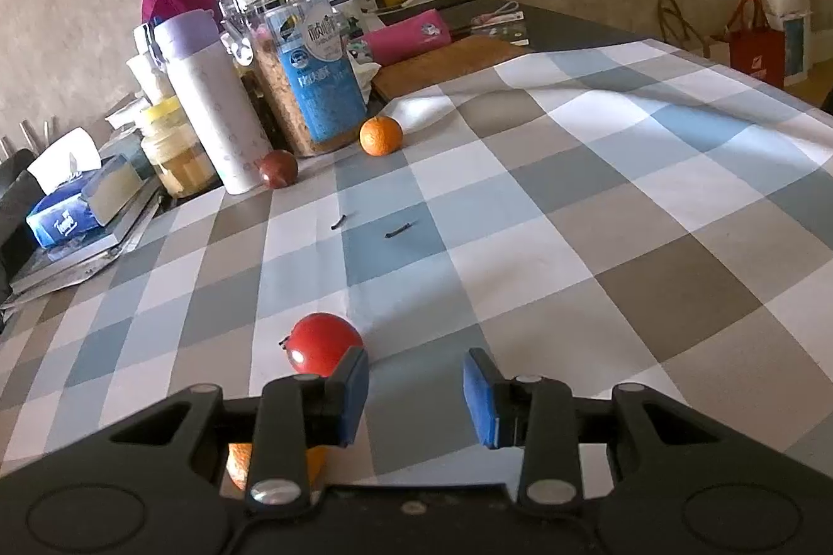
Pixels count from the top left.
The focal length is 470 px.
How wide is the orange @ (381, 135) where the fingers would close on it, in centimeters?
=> 3.8 centimeters.
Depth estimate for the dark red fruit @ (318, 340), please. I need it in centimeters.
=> 21.5 centimeters.
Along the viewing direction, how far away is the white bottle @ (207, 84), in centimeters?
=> 39.6 centimeters.
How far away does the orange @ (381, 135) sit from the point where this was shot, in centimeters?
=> 40.6 centimeters.
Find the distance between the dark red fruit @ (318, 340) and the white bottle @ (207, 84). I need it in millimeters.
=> 307 millimeters.
